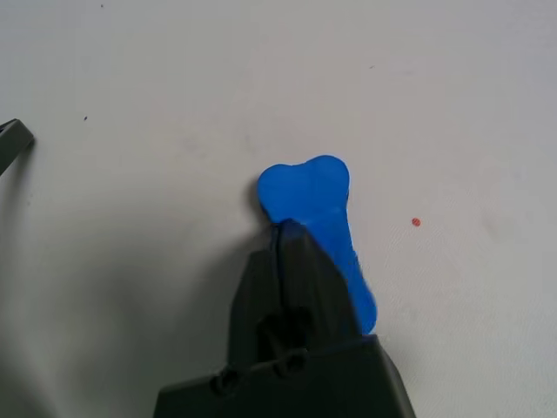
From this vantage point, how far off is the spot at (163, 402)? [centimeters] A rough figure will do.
About 6 centimeters.
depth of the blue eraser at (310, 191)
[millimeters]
Approximately 140 millimeters.
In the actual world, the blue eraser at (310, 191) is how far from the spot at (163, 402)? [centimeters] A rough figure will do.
About 10 centimeters apart.
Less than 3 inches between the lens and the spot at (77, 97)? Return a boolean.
false
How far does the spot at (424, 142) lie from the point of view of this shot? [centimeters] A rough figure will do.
I'd say 16 centimeters.
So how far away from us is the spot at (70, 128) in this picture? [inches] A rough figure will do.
The depth is 7 inches.
